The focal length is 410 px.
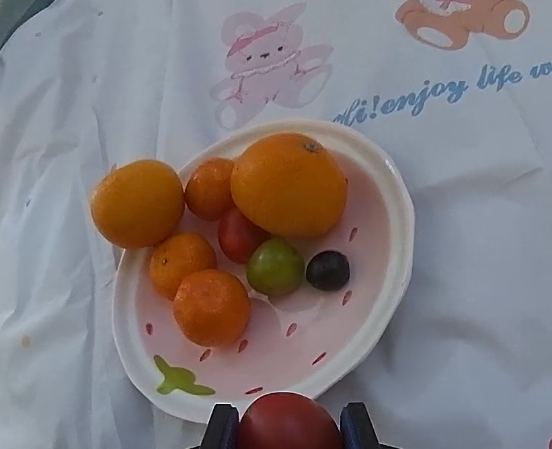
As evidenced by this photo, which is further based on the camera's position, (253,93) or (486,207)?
(253,93)

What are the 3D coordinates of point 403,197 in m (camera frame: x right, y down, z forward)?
(0.064, -0.015, 0.204)

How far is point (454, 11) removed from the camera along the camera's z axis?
270mm

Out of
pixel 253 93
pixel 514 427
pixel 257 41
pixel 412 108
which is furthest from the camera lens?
pixel 257 41

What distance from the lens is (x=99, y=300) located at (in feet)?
0.943

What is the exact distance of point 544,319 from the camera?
157 mm

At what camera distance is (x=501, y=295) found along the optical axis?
0.565 feet

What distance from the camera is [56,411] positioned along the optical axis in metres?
0.251

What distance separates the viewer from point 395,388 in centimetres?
17.6

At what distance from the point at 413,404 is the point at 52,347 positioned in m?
0.261

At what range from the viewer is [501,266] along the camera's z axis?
178 mm

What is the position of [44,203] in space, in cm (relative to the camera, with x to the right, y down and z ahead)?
(-23.8, -3.2, 38.3)

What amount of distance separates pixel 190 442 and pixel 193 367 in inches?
1.78

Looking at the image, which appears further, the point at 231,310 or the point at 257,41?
the point at 257,41

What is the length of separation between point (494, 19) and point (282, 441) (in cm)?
30.7

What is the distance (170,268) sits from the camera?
9.75 inches

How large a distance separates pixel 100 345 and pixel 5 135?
1.111 feet

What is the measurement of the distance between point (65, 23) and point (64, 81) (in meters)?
0.134

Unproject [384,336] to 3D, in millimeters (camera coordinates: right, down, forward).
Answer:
(53, 53, 192)

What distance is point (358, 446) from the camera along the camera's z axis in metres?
0.088

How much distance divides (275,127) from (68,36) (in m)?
0.422

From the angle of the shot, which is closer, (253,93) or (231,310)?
(231,310)

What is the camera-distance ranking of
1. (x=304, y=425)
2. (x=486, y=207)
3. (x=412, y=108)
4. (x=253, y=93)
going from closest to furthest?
(x=304, y=425) < (x=486, y=207) < (x=412, y=108) < (x=253, y=93)
